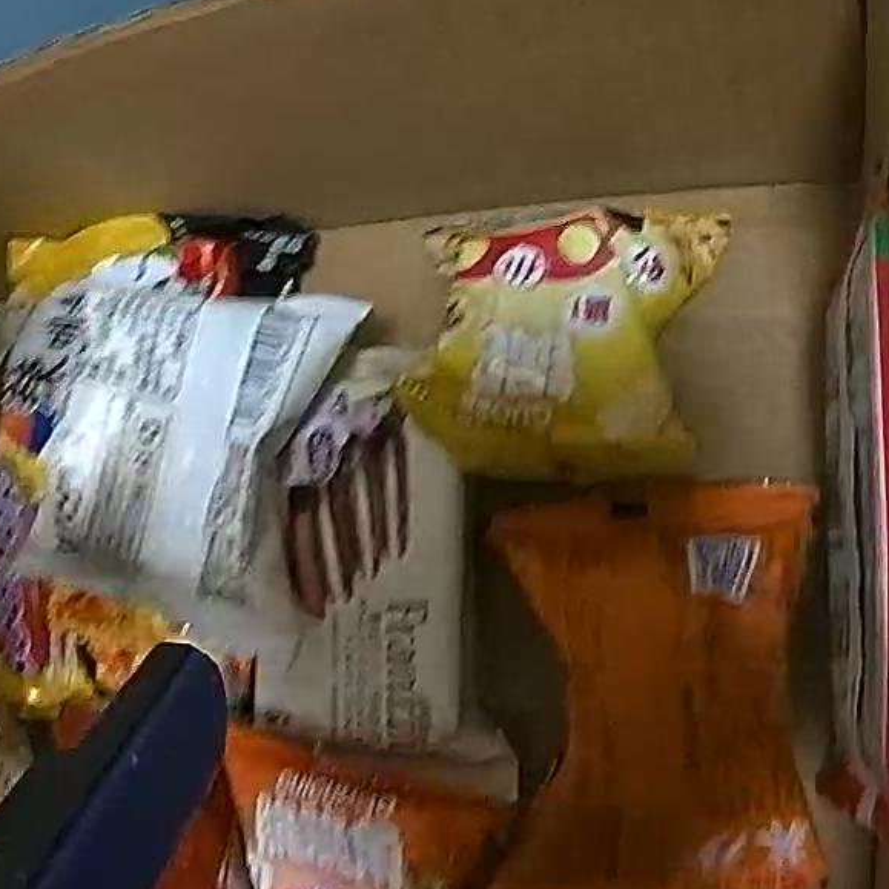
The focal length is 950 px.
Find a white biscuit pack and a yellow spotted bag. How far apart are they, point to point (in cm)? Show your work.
White biscuit pack: pixel (372, 575), depth ≈ 23.5 cm
Yellow spotted bag: pixel (564, 343), depth ≈ 22.1 cm
Difference in the image plane ≈ 7.6 cm
Depth difference = 23.5 - 22.1 = 1.4 cm
Total distance = √(difference in the image plane² + depth difference²) = √(7.6² + 1.4²) = 7.7 cm
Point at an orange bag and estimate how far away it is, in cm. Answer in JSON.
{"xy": [671, 697], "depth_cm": 20.6}
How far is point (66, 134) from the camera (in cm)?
24.5
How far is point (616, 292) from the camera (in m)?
0.225
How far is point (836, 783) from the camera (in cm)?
20.5
